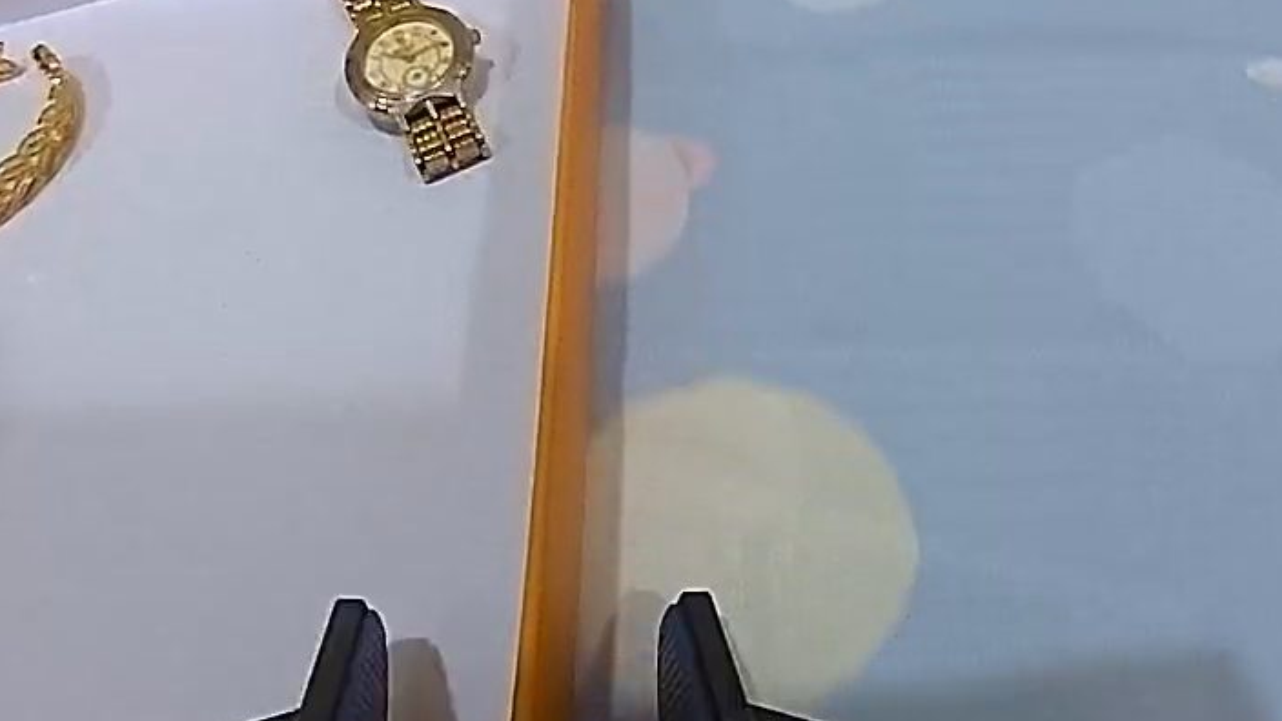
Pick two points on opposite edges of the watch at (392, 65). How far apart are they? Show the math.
Physical size ≈ 2.4 cm
Opposite edges: (344, 72), (476, 55)
Size in the image = √((476 − 344)² + (72 − 55)²) = 133 px
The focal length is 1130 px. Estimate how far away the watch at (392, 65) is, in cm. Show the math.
Distance = focal length × physical size ÷ size in the image = 1130 × 2.4 ÷ 133 = 20.4 cm
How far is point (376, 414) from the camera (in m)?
0.158
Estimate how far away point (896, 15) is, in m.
0.187
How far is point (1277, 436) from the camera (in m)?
0.124
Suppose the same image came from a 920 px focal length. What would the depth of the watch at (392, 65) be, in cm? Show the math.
Distance = focal length × physical size ÷ size in the image = 920 × 2.4 ÷ 133 = 16.6 cm
